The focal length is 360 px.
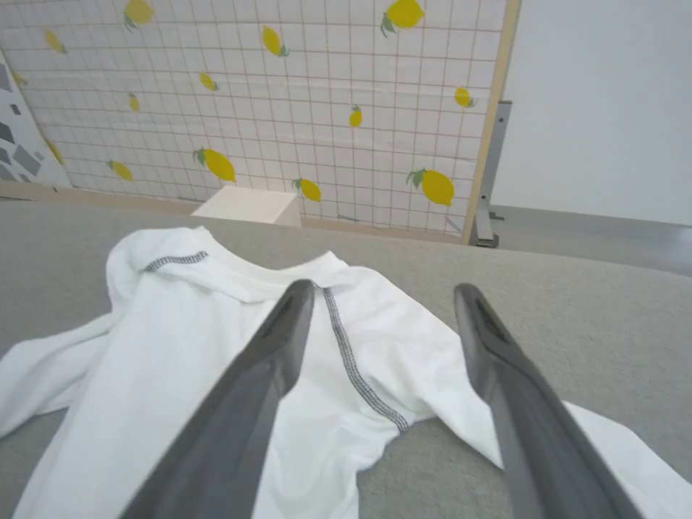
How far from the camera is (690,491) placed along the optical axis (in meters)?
0.184

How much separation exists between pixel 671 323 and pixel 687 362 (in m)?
0.045

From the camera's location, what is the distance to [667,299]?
32.3 cm

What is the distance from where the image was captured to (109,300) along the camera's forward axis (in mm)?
341

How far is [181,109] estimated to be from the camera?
92.5cm

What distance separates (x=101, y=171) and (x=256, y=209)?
584 mm

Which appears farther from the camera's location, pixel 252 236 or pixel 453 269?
pixel 252 236

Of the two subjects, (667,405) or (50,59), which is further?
(50,59)

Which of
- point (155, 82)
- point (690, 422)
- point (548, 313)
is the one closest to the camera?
point (690, 422)

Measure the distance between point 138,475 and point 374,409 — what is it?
0.149 metres

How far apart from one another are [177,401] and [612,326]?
0.354 m

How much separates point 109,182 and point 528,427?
136.2 centimetres

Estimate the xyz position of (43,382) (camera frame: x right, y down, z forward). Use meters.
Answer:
(-0.215, 0.088, 0.259)

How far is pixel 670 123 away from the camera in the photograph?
2.584 feet

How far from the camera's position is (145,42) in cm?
84.1

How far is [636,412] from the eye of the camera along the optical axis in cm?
22.8

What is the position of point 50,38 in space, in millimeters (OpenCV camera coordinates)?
(-743, -555, 895)

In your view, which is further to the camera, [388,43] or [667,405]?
[388,43]

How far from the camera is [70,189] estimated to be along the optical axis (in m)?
1.215

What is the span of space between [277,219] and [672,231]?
1108 millimetres

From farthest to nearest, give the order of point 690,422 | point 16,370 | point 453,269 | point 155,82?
point 155,82 → point 453,269 → point 16,370 → point 690,422

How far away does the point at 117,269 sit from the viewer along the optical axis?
0.316 meters

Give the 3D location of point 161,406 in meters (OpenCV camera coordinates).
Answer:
(-0.125, 0.101, 0.249)
